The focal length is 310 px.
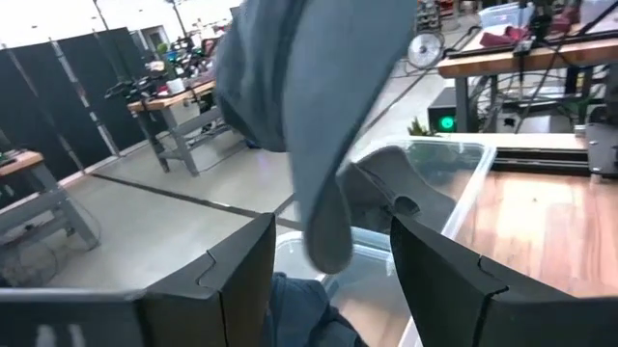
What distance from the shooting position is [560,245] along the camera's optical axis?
465 mm

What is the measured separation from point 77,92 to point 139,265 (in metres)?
3.233

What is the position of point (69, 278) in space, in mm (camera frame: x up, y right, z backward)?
(-744, -1771, -2262)

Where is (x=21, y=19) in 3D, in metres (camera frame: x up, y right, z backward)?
(1.850, -3.404, -3.654)

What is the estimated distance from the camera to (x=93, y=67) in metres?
4.173

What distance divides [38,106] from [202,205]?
9.400 ft

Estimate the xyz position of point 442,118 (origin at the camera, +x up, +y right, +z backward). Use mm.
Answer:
(384, 863, -2041)

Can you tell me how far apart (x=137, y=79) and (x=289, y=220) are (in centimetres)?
254.7

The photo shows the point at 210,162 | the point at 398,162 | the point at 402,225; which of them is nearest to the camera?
the point at 402,225

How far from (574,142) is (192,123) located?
3.413 metres

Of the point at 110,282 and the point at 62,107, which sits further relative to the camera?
the point at 62,107

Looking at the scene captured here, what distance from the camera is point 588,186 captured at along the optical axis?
22.15 inches

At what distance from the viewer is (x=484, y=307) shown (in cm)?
6.1

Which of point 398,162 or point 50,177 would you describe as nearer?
point 398,162

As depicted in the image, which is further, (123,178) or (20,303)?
(123,178)

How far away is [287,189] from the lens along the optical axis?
268.4cm

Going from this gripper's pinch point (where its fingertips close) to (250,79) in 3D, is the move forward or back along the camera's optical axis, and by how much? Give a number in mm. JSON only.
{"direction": "forward", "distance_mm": 57}

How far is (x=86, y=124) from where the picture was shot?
13.899ft

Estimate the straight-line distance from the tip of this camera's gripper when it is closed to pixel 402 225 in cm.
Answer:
2.2

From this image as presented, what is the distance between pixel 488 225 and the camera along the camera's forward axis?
0.542 m

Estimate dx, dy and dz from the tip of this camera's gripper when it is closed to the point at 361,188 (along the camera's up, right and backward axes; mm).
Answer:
(3, 59, -321)

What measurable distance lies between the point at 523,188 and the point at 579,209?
0.097 metres

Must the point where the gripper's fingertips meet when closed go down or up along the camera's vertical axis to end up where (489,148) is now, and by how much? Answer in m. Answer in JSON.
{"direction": "up", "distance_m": 0.059}

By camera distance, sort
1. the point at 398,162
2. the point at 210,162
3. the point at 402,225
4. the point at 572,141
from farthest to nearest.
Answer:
the point at 210,162
the point at 572,141
the point at 398,162
the point at 402,225

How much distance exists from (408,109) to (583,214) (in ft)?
10.522

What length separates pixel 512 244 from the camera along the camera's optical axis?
1.609ft

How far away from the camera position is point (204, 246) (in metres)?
2.215
